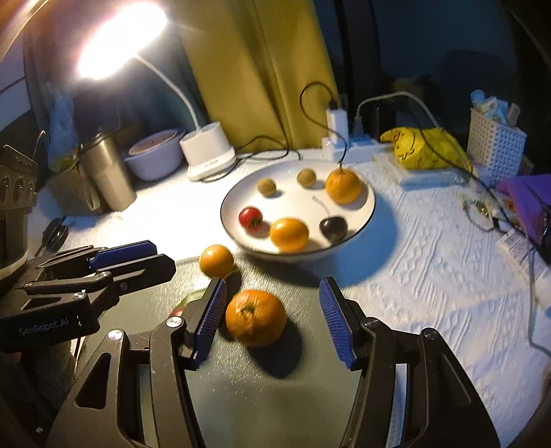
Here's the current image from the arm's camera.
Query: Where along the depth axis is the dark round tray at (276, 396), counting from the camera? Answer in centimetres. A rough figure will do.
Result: Relative to the camera, the dark round tray at (276, 396) sits at a depth of 11 centimetres.
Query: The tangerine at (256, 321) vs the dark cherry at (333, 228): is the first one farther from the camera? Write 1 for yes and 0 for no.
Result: 0
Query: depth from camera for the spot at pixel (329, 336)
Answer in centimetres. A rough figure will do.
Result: The camera is separated from the spot at pixel (329, 336) by 14 centimetres.
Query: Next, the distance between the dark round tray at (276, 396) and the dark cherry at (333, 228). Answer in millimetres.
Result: The distance separating the dark round tray at (276, 396) and the dark cherry at (333, 228) is roughly 152 millimetres.
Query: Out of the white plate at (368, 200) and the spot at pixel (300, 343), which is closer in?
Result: Between the white plate at (368, 200) and the spot at pixel (300, 343), the one that comes first in depth is the spot at pixel (300, 343).
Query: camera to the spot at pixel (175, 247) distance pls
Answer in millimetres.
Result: From the lens, the spot at pixel (175, 247) is about 249 millimetres away.
